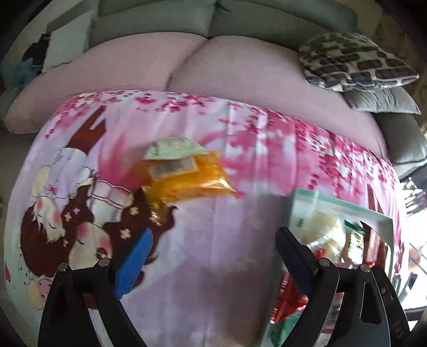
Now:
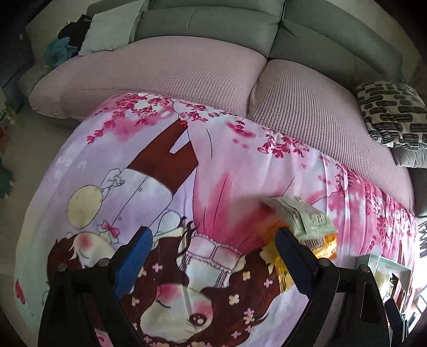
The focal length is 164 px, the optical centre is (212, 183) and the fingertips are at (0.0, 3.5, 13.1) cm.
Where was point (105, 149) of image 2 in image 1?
[54, 140]
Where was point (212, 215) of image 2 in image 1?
[110, 165]
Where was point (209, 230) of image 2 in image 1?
[108, 176]
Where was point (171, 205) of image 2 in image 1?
[85, 164]
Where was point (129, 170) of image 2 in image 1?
[65, 149]
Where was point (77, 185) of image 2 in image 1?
[37, 169]
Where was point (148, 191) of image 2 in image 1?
[74, 158]
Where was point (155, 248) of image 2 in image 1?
[76, 196]
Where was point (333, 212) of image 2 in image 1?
[236, 149]
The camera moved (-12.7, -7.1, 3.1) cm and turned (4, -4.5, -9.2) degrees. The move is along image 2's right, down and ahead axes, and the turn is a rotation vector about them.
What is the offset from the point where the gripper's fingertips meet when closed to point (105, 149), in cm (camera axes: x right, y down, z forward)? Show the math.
In image 1: (54, 140)
Lens distortion: too large to triangulate
Estimated depth ~ 20.9 cm
Right of the camera ~ -16.4 cm
Down from the camera ~ -5.2 cm
Offset = (right, down, depth) - fingertips = (-16.4, -5.2, 20.9) - (0.0, 3.5, 13.1) = (-16.4, -8.7, 7.8) cm
Between the fingers? no
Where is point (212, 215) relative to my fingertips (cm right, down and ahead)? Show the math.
In image 1: (110, 165)
Lens distortion: too large to triangulate
Estimated depth ~ 18.6 cm
Right of the camera = (x - centre x) * depth / focal length = (212 - 212) * 18.6 / 164 = 0.0 cm
Down from the camera = (y - centre y) * depth / focal length = (215 - 183) * 18.6 / 164 = 3.6 cm
Offset = (right, down, depth) - fingertips = (0.0, 3.6, 18.6) - (0.0, 3.5, 13.1) = (0.0, 0.1, 5.5) cm
Between the fingers? no
